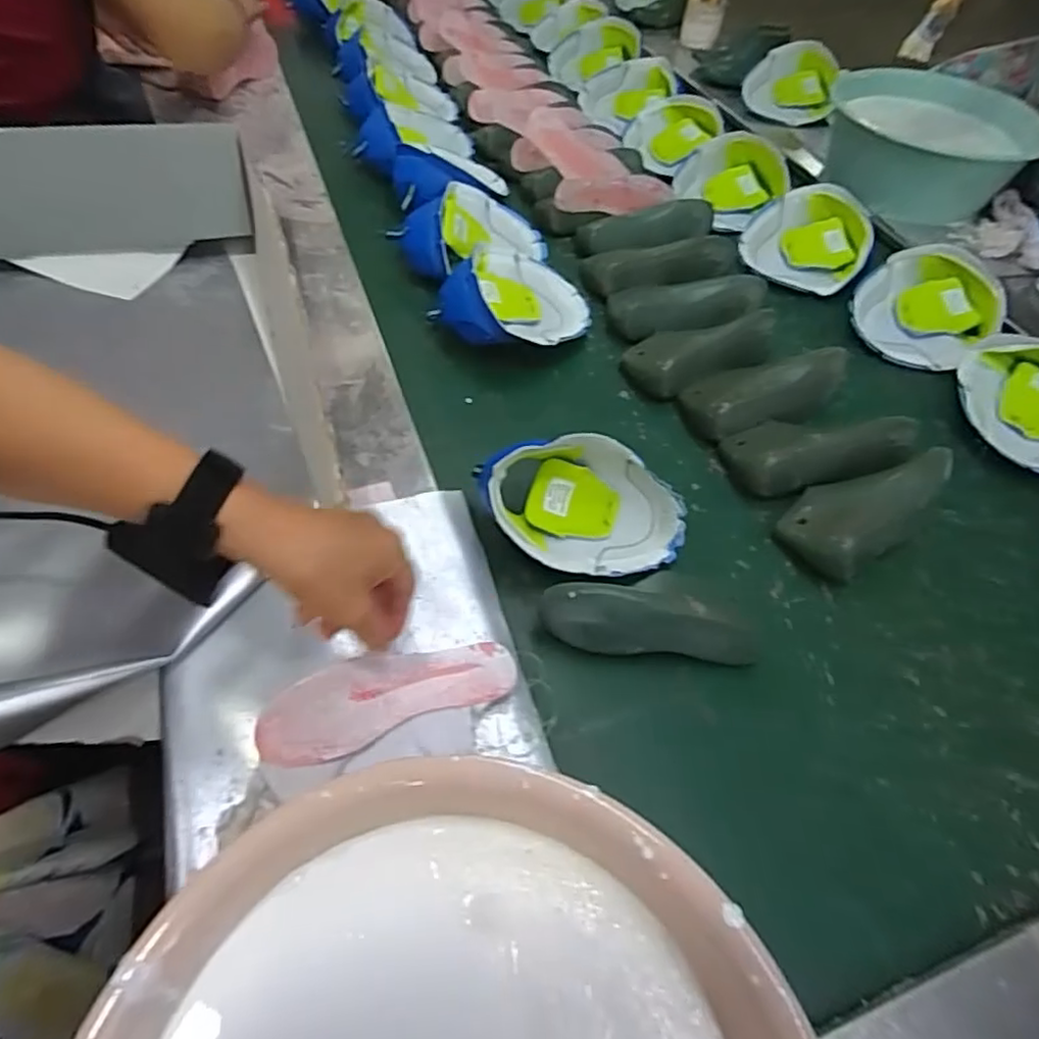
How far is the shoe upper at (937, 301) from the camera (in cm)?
82.4
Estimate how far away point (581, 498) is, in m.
0.526
